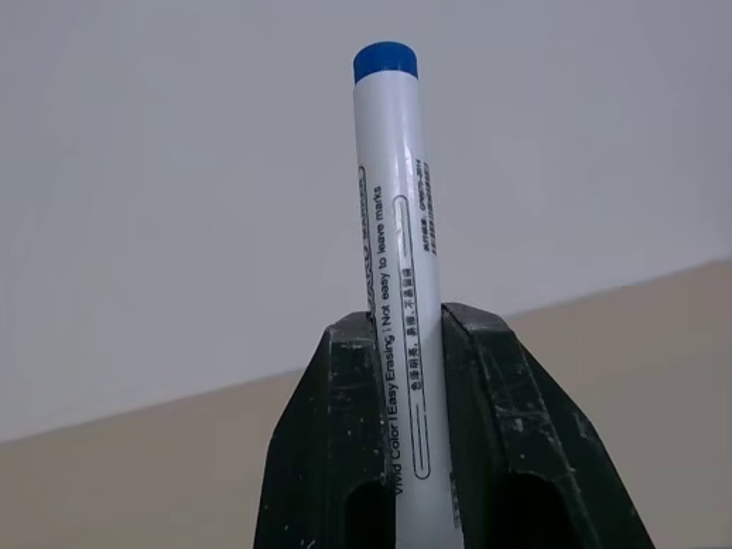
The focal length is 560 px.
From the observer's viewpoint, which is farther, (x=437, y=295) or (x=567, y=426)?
(x=437, y=295)

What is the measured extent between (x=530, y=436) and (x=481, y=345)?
16mm

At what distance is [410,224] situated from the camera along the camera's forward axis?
9.2 cm

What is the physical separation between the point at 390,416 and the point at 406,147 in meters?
0.045

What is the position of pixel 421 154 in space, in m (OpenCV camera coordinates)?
(0.010, -0.021, 0.098)

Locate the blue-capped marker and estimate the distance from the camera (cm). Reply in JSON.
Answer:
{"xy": [396, 278], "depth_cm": 9.0}

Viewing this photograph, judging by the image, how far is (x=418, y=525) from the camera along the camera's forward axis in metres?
0.083

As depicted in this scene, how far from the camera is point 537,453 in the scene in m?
0.062

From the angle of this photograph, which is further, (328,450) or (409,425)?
(409,425)

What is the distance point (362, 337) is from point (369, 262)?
1.7cm

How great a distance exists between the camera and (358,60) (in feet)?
0.336

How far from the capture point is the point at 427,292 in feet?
0.297

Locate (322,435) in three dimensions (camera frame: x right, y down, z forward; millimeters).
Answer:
(-5, 18, 64)

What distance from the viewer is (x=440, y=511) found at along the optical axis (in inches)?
3.32

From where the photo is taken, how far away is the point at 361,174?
0.321 feet

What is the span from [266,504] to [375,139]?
0.061m

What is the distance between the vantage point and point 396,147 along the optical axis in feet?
0.311
